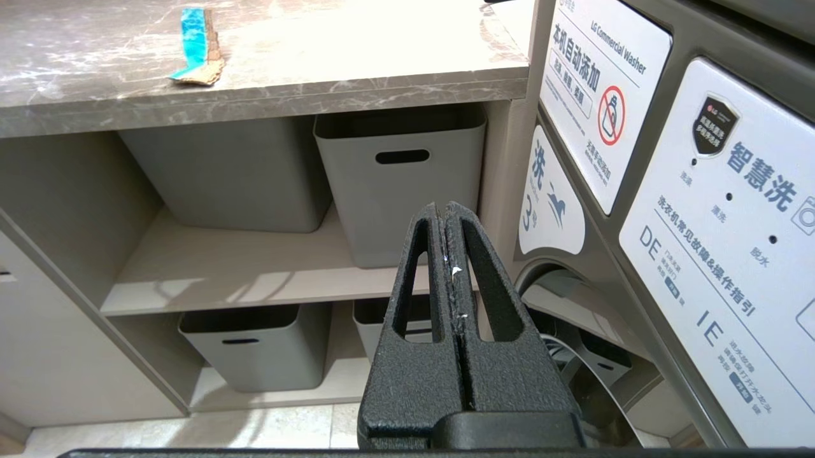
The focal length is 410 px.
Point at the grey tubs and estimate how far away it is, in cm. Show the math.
Pixel: (400, 185)
Opposite edges: (332, 193), (481, 181)
Apparent span = sqrt((481 - 332)**2 + (193 - 181)**2) = 149 px
Real span ~ 23.5 cm
Depth = focal length * real span / apparent span = 410 * 23.5 / 149 = 64.7 cm
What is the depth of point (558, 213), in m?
0.327
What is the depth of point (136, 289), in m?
0.786
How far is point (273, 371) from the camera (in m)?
0.959
